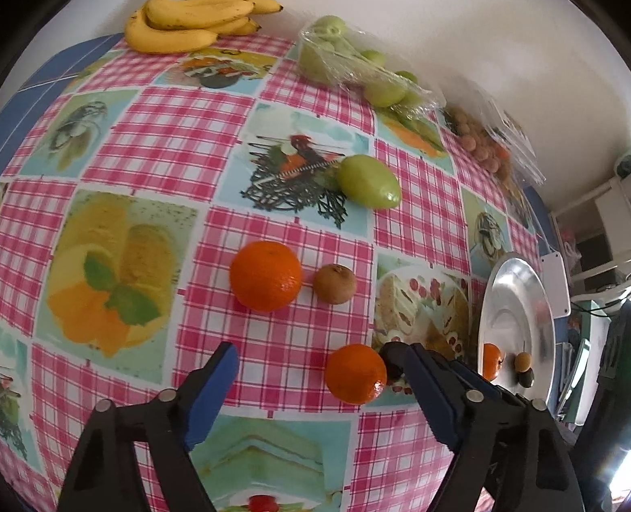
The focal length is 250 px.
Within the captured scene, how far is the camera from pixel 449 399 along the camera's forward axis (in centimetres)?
6.5

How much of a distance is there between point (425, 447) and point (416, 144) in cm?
31.7

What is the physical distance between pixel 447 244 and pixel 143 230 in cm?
26.3

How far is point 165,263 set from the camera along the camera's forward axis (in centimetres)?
13.6

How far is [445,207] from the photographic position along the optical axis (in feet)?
0.794

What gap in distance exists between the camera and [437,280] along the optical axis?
0.204 metres

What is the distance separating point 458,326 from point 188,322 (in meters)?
0.222

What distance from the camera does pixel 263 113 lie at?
0.200 metres

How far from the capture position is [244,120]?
191 mm

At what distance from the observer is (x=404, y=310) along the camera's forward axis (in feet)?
0.599

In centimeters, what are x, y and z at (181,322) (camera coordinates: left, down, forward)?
(8.0, 3.8, 12.9)

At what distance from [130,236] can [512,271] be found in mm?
380

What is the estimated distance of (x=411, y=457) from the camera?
0.141 m

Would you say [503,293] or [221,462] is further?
[503,293]

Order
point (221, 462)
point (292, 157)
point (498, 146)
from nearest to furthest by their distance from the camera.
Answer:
point (221, 462), point (292, 157), point (498, 146)

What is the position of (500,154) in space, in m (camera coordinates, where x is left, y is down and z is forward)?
(-0.331, -0.194, 0.332)

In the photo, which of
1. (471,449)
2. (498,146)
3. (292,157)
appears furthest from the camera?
(498,146)

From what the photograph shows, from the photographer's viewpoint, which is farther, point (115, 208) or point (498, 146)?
point (498, 146)

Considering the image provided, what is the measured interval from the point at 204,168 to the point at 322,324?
0.465ft

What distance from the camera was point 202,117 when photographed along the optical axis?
178mm

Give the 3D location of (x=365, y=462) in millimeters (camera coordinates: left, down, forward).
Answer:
(-36, 147, 131)

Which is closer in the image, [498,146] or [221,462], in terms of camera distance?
[221,462]

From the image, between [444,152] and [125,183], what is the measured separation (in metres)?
0.351
